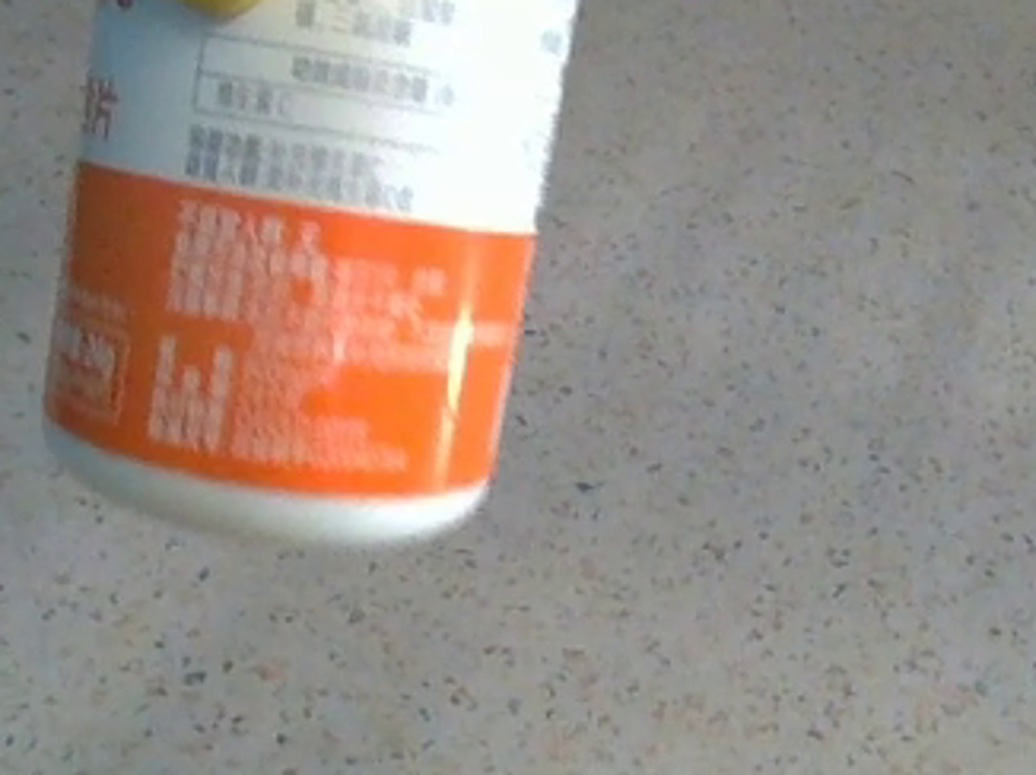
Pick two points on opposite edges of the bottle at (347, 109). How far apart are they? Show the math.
Physical size ≈ 4.1 cm
Endpoints: (90, 67), (551, 144)
Apparent size = √((551 − 90)² + (144 − 67)²) = 467 px
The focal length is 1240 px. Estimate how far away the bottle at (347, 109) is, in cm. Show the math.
Depth = focal length × physical size / apparent size = 1240 × 4.1 / 467 = 10.9 cm
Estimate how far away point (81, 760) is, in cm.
26.7
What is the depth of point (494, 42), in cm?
10.4
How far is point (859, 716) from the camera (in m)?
0.28
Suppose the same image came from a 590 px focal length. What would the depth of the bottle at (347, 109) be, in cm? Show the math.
Depth = focal length × physical size / apparent size = 590 × 4.1 / 467 = 5.2 cm
